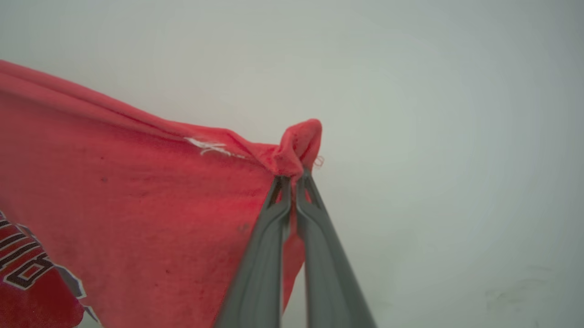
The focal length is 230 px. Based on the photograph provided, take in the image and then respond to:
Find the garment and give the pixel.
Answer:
[136, 200]

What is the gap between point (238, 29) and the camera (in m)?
0.245

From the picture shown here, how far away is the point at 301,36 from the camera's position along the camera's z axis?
0.242 metres

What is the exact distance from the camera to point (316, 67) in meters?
0.250

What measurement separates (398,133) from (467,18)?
5.32 inches

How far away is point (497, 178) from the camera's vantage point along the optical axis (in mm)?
268

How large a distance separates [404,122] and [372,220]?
133 mm

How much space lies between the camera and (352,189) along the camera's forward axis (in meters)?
0.288

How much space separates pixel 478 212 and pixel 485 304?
171 mm

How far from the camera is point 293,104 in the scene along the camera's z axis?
26.3 cm

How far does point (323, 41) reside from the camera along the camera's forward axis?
24.2 centimetres

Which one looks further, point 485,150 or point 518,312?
point 518,312

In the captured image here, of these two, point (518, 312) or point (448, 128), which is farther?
point (518, 312)

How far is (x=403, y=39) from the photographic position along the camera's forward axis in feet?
0.769

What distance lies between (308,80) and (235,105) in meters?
0.091

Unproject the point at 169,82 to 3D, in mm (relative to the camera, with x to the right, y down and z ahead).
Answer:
(-146, -95, 267)

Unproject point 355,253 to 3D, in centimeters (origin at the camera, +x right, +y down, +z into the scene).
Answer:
(9.1, 13.1, 31.6)
